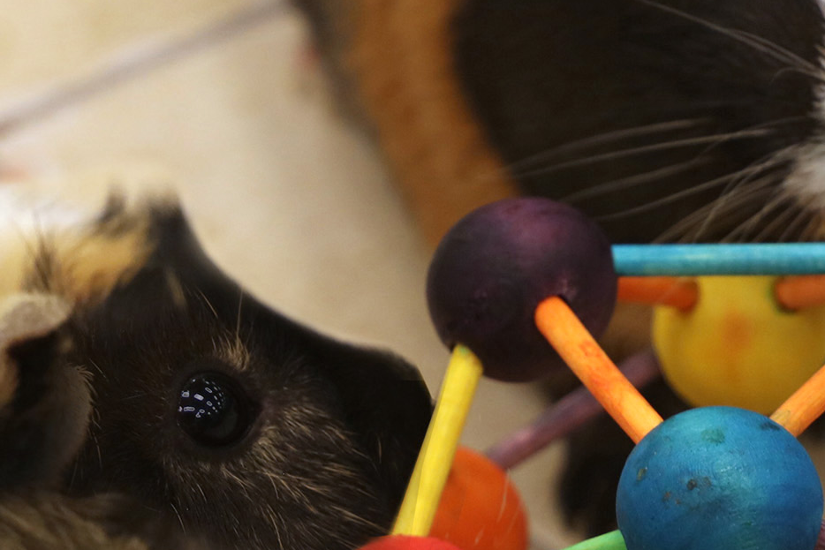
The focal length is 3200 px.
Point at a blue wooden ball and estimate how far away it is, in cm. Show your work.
Pixel: (719, 507)
Endpoints: (617, 512), (821, 501)
Size in the image = √((821 - 617)² + (512 - 501)²) = 204 px
Physical size ≈ 2.3 cm
Depth = focal length × physical size / size in the image = 3200 × 2.3 / 204 = 36.1 cm
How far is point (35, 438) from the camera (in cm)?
42.7
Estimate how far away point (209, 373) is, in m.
0.424
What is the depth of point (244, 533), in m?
0.424
